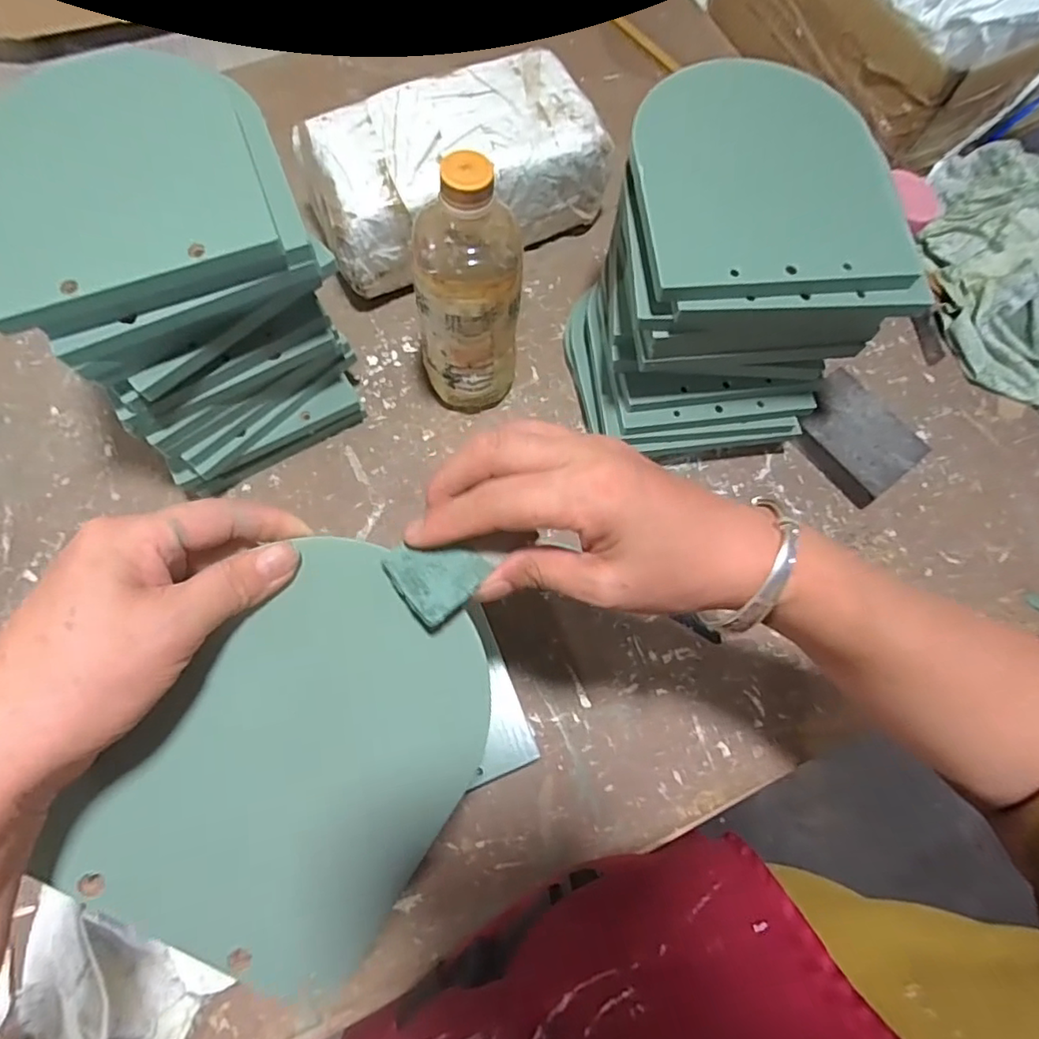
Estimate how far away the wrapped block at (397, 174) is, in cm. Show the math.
Edges: (312, 215), (600, 118)
Physical size ~ 26.2 cm
Size in pixels = sqrt((600 - 312)**2 + (215 - 118)**2) = 304 px
Focal length ~ 580 px
Depth = focal length * physical size / size in pixels = 580 * 26.2 / 304 = 50.0 cm
